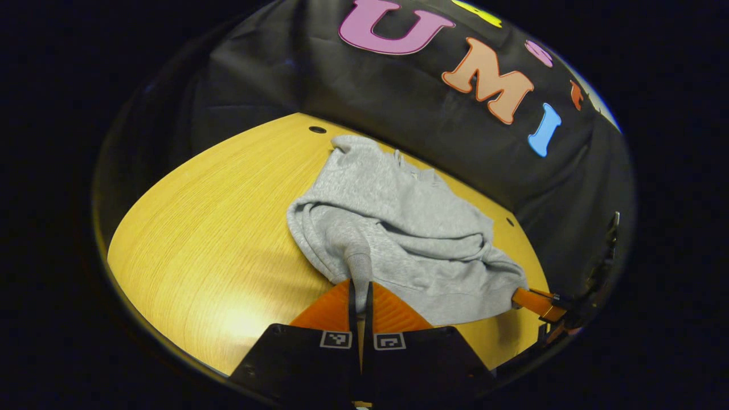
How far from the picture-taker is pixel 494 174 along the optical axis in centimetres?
55.0

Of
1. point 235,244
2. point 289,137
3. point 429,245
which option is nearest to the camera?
point 235,244

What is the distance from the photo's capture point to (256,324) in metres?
0.109

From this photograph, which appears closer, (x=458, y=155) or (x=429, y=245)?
(x=429, y=245)

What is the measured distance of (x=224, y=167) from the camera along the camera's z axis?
0.753ft

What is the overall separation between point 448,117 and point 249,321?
2.214ft

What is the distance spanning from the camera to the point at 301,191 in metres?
0.261

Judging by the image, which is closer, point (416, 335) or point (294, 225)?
point (416, 335)

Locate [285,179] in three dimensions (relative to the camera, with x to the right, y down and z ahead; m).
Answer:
(-0.124, -0.052, 0.266)

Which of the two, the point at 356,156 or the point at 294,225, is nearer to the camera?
the point at 294,225

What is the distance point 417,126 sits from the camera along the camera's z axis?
504 millimetres

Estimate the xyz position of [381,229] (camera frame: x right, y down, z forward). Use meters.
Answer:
(0.023, 0.029, 0.225)

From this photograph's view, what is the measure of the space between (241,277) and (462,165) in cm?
69.3

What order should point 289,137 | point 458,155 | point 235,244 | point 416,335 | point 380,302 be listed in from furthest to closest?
1. point 458,155
2. point 289,137
3. point 235,244
4. point 380,302
5. point 416,335

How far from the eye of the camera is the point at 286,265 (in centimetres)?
16.9

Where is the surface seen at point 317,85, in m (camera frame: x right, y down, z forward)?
(-0.143, -0.437, 0.431)

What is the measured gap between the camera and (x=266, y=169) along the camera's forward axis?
0.870ft

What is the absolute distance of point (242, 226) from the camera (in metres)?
0.178

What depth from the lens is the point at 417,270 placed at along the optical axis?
19.3 cm

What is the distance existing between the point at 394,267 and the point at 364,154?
0.210 m

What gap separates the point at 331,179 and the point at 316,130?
294 millimetres

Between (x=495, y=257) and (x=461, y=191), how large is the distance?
354 millimetres

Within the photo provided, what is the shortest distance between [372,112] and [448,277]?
0.530 m
